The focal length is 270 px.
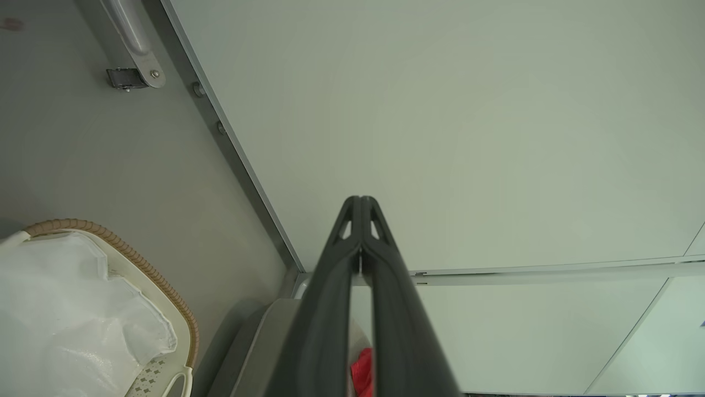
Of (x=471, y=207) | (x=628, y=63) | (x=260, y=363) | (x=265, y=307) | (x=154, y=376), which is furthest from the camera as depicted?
(x=265, y=307)

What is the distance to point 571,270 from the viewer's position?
74.4 centimetres

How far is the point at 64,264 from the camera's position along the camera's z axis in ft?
0.968

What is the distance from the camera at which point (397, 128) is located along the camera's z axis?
0.595 m

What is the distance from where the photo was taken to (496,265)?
792mm

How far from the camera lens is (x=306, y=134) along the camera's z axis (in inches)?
24.97

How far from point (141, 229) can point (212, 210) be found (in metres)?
0.185

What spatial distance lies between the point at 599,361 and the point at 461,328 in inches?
23.72

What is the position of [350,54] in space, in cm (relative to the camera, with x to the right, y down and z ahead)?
(-0.6, -26.3, 52.0)

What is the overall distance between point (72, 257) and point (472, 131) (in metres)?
0.677

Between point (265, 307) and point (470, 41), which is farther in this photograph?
point (265, 307)

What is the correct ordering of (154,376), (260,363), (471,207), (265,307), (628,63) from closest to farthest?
(154,376)
(628,63)
(260,363)
(471,207)
(265,307)

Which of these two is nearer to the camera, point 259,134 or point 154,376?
point 154,376

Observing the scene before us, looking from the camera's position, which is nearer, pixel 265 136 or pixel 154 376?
pixel 154 376

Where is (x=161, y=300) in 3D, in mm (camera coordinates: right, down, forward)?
(-284, 165, 382)

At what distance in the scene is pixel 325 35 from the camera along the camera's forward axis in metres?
0.507

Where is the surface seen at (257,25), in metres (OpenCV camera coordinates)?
(-0.188, -0.319, 0.513)

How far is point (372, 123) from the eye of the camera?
1.956 feet

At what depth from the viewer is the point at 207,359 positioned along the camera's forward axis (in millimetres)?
590

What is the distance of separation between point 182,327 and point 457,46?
66.9 cm

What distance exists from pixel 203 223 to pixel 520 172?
0.747 metres

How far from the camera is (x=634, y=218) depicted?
2.011ft

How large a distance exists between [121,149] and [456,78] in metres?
0.637
